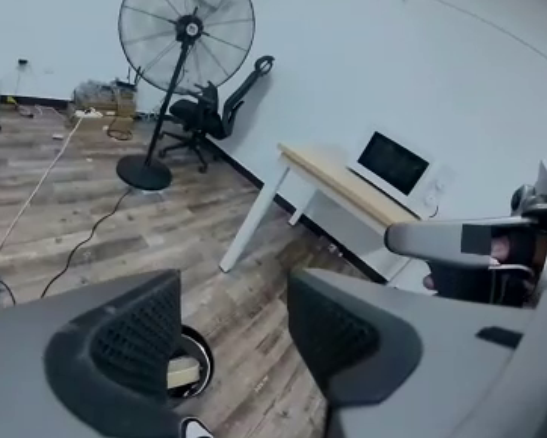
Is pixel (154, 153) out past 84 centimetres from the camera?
yes
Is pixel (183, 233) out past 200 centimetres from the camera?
no
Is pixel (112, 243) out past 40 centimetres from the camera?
yes
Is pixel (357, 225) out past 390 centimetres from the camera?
no
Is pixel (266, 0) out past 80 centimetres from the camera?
yes
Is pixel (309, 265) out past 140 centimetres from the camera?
yes
